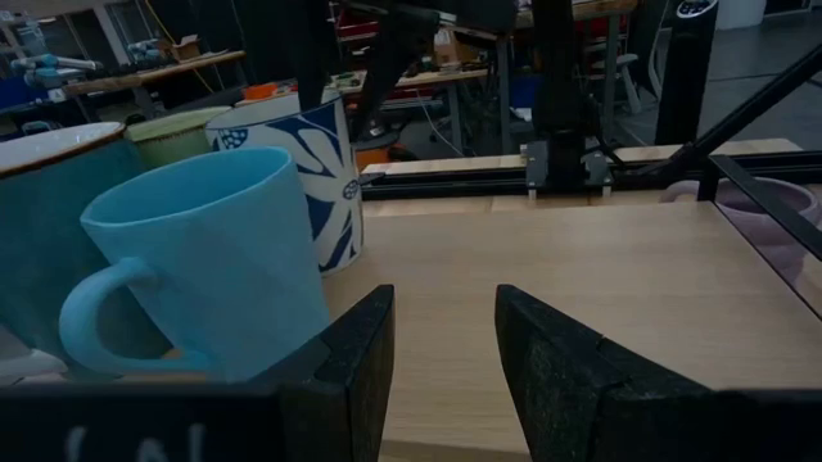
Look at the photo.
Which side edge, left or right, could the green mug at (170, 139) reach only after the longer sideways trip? Right.
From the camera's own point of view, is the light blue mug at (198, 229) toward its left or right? Left.
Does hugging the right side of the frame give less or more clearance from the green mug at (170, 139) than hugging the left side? More.
